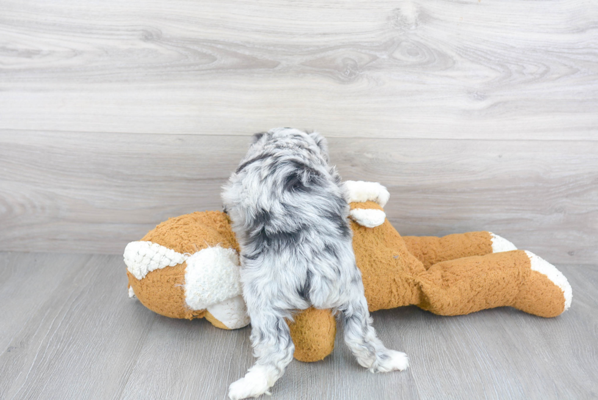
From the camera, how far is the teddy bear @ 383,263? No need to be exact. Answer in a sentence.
From the viewpoint of this photo, the teddy bear @ 383,263 is 73 centimeters away.
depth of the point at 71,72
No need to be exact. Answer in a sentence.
The scene depth at the point at 71,72 is 85 centimeters.
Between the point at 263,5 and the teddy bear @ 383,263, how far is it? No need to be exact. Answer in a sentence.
The 3D distance between the teddy bear @ 383,263 and the point at 263,5 comes to 42 centimeters.
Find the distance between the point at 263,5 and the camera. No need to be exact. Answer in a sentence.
The distance from the camera to the point at 263,5 is 81 centimeters.
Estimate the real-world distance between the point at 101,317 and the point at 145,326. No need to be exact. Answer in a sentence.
The actual distance between the point at 101,317 and the point at 145,326 is close to 7 centimeters.
